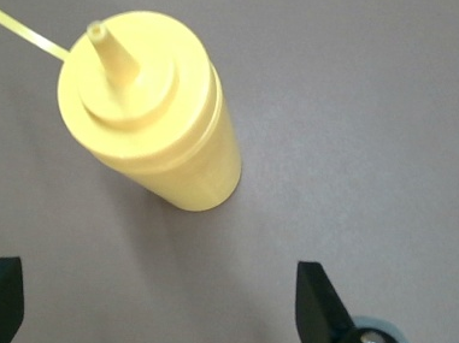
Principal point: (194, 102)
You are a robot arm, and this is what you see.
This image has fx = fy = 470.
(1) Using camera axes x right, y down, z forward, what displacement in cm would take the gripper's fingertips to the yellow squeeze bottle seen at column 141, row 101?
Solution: (-0.8, -6.0, 0.4)
